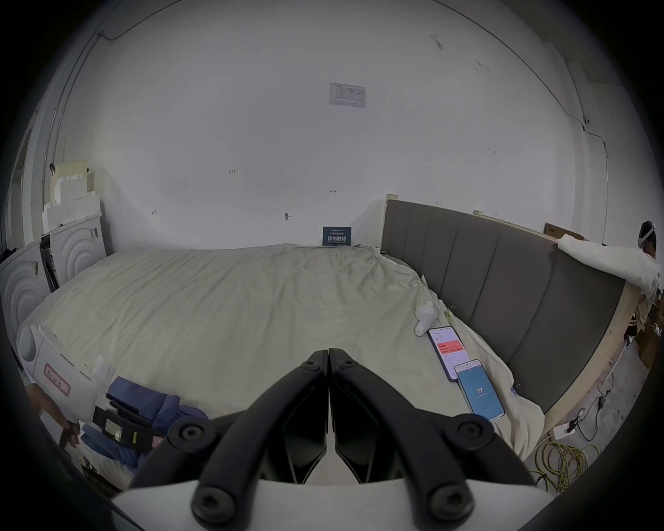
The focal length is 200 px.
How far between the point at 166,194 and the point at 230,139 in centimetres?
56.7

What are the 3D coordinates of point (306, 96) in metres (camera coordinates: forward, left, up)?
(0.870, 0.151, 1.002)

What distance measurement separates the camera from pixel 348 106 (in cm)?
92.5

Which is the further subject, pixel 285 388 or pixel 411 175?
pixel 411 175

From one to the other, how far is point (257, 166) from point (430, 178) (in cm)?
110.6

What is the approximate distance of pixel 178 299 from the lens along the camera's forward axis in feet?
1.70

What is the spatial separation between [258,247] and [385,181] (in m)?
0.88

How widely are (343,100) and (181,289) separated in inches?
50.51

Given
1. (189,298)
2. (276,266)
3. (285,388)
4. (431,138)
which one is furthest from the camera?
(431,138)

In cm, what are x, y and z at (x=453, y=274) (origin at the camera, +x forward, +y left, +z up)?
(51.7, -36.2, -2.4)

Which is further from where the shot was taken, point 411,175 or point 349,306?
point 411,175

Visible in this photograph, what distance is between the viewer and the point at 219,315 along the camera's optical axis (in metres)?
0.48

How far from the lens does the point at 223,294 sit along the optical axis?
584mm

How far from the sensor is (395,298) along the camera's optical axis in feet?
1.97

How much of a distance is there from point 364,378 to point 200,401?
36.7 centimetres

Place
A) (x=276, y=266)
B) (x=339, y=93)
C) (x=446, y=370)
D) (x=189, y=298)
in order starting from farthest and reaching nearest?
(x=339, y=93) > (x=276, y=266) > (x=189, y=298) > (x=446, y=370)

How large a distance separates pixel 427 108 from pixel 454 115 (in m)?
0.25

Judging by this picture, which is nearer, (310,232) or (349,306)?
(349,306)

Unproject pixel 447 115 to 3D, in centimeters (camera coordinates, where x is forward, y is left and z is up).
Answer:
(97.3, -82.4, 107.5)

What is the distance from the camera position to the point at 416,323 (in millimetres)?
492

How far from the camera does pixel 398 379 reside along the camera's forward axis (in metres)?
0.34

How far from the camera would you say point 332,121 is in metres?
0.95

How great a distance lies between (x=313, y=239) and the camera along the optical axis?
120.2 centimetres
